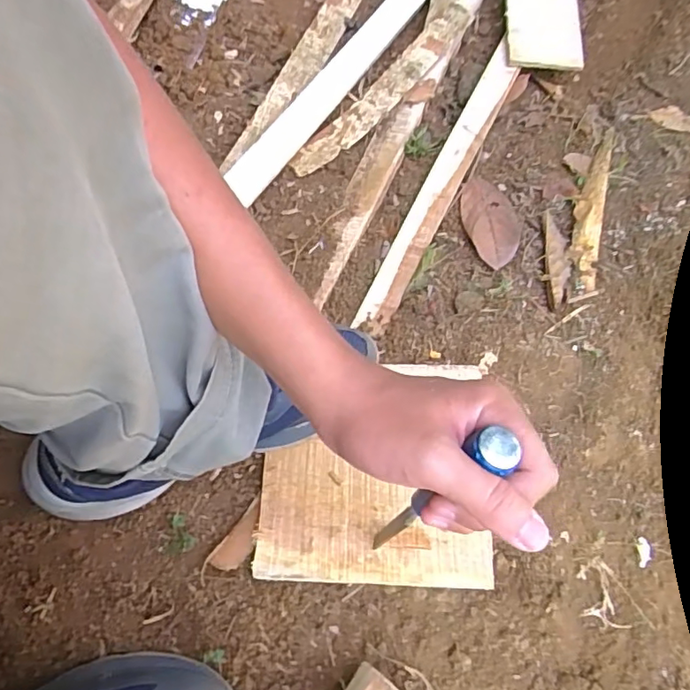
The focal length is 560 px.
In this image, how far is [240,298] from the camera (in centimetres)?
26.8

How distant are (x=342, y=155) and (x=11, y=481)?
47.5 cm

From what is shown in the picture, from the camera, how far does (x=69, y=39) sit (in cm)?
14.4

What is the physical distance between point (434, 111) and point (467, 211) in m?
0.156

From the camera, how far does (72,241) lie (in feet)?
0.511

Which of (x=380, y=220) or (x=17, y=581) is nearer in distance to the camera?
(x=17, y=581)

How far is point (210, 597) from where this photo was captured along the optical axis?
44.4 cm

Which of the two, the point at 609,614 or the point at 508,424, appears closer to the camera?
the point at 508,424

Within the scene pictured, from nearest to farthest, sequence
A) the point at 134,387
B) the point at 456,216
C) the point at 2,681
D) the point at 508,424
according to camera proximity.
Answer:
the point at 134,387
the point at 508,424
the point at 2,681
the point at 456,216

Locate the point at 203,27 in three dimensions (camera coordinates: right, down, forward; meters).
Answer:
(-0.168, -0.376, 0.659)

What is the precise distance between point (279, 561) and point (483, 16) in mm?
721

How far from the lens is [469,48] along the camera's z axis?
732 millimetres

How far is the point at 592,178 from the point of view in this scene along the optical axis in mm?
630

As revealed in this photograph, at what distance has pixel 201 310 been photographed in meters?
0.281

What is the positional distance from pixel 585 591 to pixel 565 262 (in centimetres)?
32.4

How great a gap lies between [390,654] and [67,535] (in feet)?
0.919

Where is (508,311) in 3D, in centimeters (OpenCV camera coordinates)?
(16.6, -3.4, 56.7)

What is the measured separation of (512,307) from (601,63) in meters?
0.375

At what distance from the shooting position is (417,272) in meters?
0.576

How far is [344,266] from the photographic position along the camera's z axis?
0.595 m

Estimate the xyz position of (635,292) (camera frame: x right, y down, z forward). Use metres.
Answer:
(0.309, -0.056, 0.591)

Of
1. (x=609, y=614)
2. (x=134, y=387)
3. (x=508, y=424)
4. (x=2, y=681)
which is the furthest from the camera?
(x=609, y=614)
